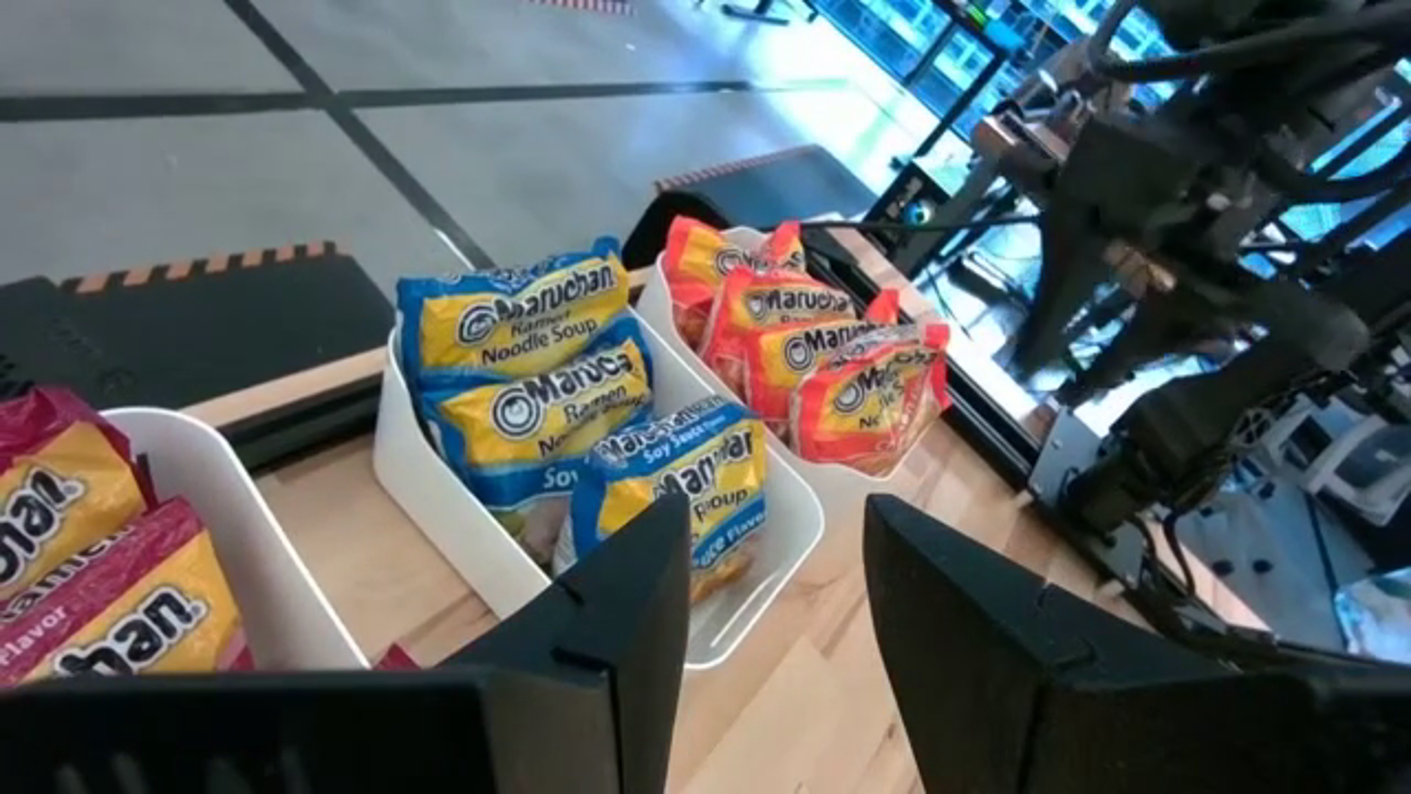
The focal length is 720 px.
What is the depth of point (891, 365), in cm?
43.2
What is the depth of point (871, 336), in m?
0.458
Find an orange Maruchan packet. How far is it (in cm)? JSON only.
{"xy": [869, 400], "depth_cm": 42.1}
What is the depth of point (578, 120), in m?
2.504
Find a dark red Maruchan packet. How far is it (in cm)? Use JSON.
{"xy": [128, 609], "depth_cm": 18.4}
